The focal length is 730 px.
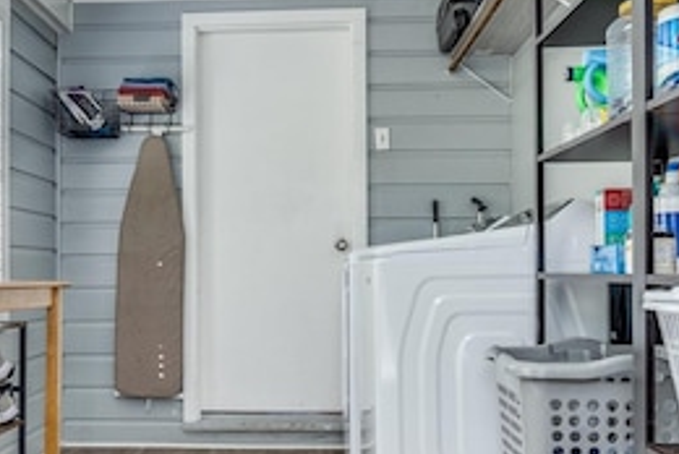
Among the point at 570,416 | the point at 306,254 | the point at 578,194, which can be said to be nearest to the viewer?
the point at 570,416

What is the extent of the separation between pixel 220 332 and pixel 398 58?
5.12 feet

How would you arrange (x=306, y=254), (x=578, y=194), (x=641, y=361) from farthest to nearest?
(x=306, y=254), (x=578, y=194), (x=641, y=361)

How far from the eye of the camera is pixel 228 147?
3.51 metres

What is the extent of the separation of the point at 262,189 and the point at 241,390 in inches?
38.3

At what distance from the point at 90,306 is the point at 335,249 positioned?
1.22 meters

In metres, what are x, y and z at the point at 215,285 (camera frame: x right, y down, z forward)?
(-0.61, 0.29, 3.47)

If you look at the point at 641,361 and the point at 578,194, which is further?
the point at 578,194

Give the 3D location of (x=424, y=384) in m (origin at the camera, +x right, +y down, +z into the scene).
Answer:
(0.22, 0.43, 1.99)

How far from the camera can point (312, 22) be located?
3536 mm

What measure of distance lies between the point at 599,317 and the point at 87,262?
2371mm

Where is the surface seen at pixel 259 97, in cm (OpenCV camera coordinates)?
(-40, -62, 354)

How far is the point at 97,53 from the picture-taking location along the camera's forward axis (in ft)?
11.5

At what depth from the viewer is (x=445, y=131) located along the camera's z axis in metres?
3.58

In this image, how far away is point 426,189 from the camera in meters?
3.55

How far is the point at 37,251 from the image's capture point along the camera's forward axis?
10.5 ft

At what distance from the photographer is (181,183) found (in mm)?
3455

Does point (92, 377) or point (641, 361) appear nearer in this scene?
point (641, 361)

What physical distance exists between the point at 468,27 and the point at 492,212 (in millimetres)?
905

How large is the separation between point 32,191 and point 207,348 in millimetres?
1085

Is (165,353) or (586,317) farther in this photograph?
(165,353)

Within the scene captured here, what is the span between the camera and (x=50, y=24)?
3346mm

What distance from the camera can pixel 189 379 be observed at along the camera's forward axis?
11.1ft
